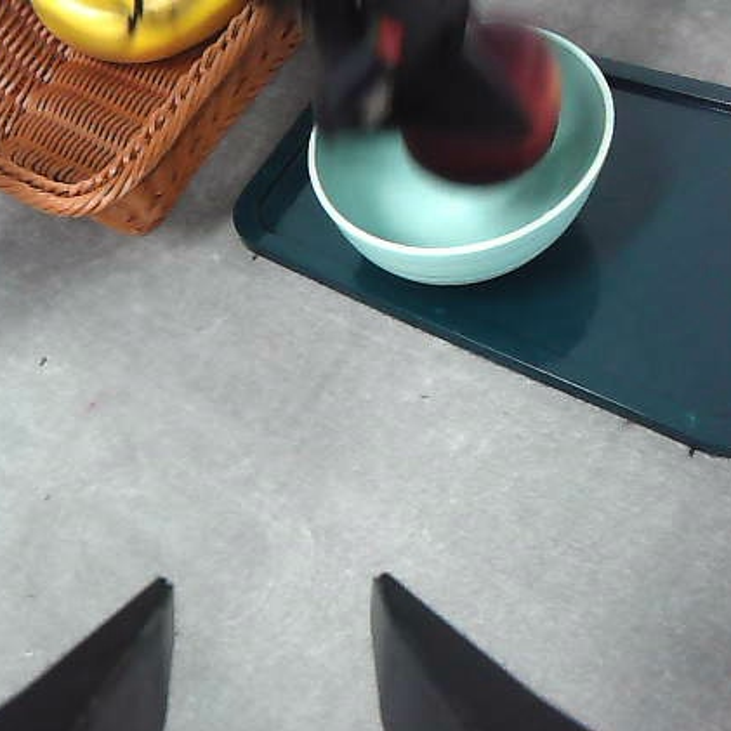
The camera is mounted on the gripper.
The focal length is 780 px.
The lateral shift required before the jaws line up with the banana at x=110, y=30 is 3.4 inches left.
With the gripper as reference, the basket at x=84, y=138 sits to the left.
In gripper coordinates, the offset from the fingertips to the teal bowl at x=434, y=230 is 3.0 inches right, 0.8 inches up and 10.3 inches forward.
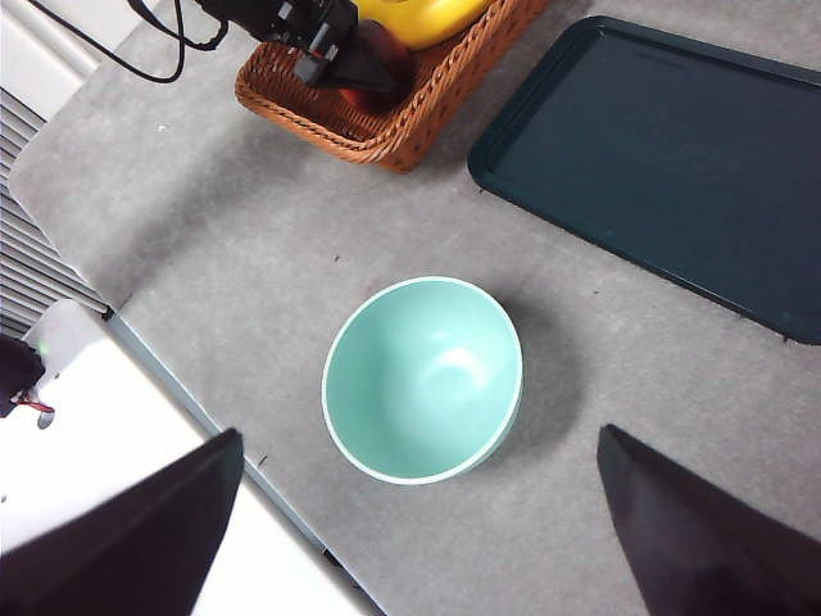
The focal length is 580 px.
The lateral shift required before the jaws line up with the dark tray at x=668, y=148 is 6.4 inches right.
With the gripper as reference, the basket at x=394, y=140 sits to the left.
